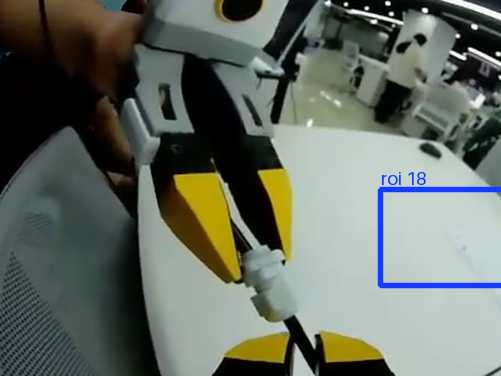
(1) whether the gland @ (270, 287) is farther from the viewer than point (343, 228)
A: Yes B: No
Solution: B
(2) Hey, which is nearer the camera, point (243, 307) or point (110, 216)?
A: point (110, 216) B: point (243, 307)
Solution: B
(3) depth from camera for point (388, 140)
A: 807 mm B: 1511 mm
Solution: A
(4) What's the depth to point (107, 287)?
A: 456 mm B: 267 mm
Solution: B
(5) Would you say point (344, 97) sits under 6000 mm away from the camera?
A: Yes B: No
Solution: A
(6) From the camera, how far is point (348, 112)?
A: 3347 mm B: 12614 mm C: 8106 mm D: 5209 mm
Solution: A
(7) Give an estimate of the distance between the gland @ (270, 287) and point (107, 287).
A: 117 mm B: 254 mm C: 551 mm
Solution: B
